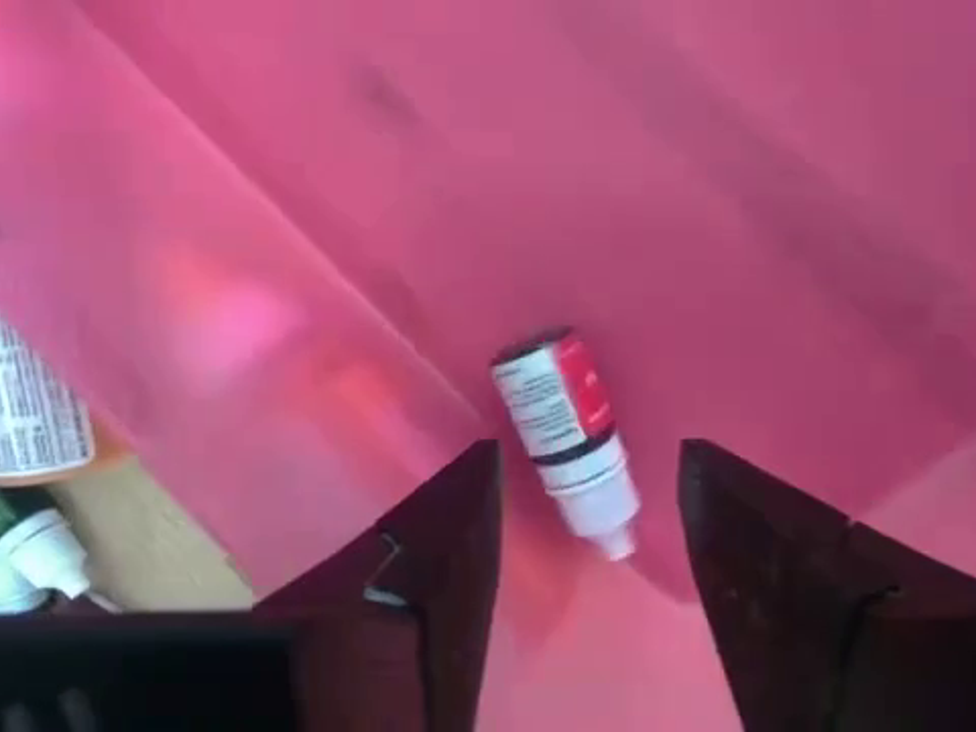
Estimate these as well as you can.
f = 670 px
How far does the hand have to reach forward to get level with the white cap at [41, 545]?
It's 6.1 centimeters.
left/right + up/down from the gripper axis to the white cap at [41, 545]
Go 15.3 centimeters to the left and 5.9 centimeters down.
